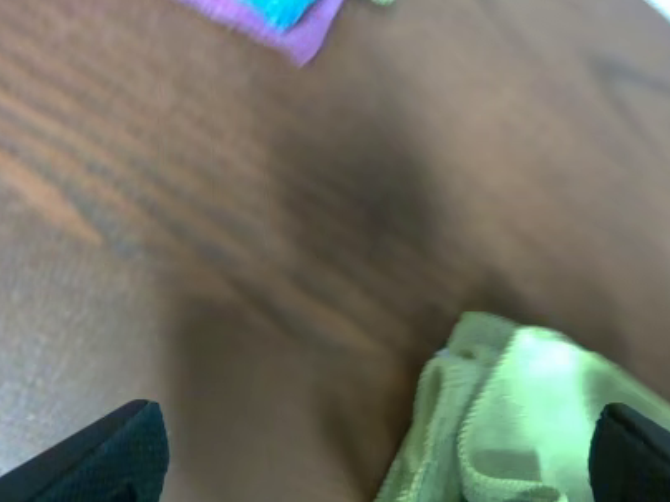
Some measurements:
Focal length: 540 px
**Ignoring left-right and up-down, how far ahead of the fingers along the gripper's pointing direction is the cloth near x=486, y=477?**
Approximately 64 mm.

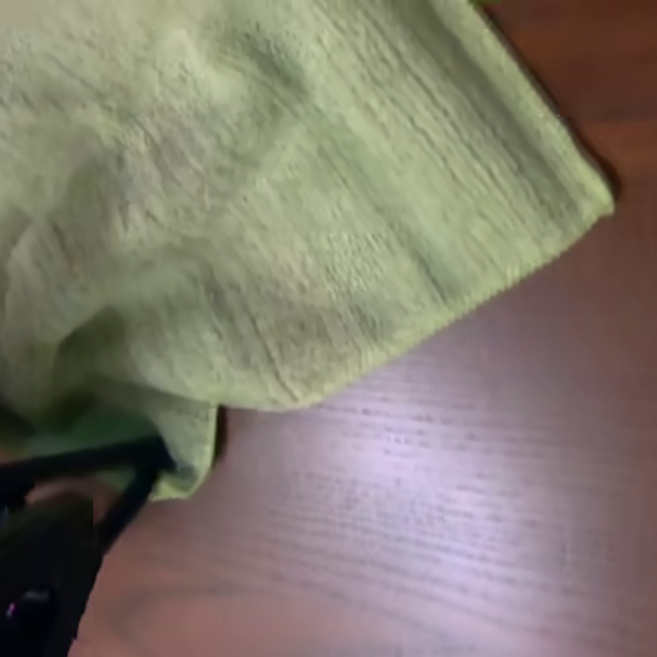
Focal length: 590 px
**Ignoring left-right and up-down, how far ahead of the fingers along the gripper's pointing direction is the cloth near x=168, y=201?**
Approximately 153 mm.

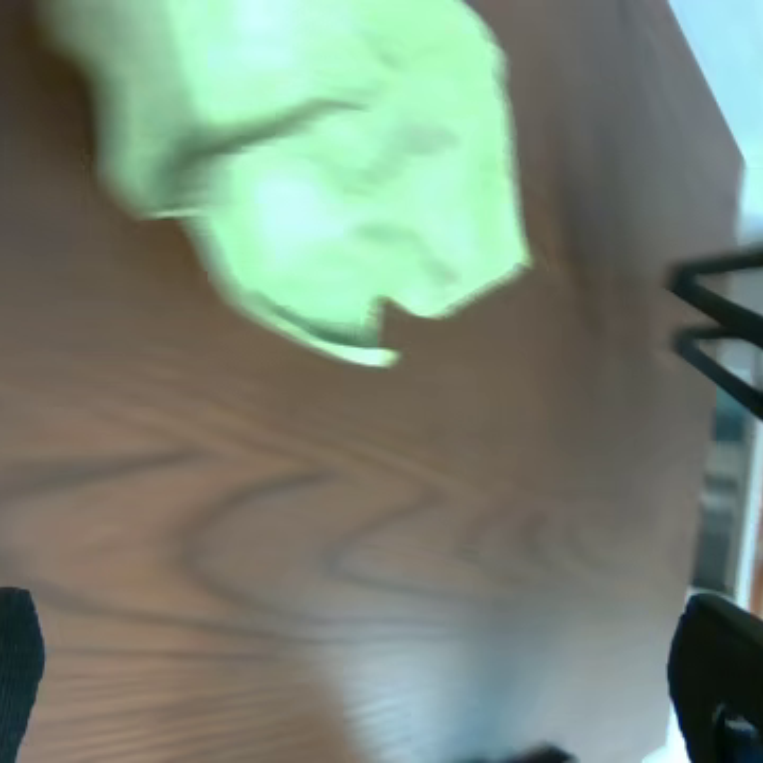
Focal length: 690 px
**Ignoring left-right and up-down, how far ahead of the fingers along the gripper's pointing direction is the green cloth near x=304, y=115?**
Approximately 285 mm.

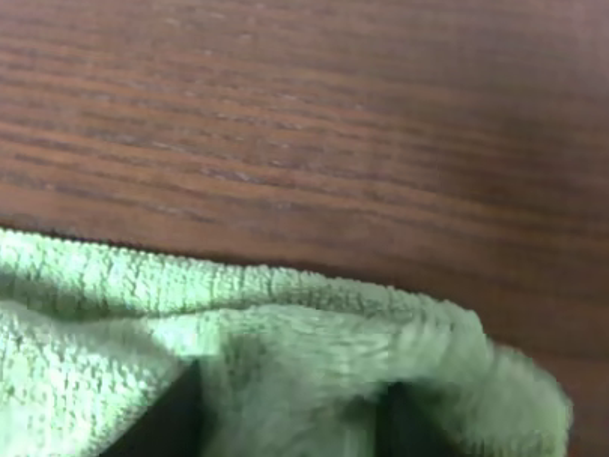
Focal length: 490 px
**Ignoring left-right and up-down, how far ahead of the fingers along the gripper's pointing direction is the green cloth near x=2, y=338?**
Approximately 27 mm.

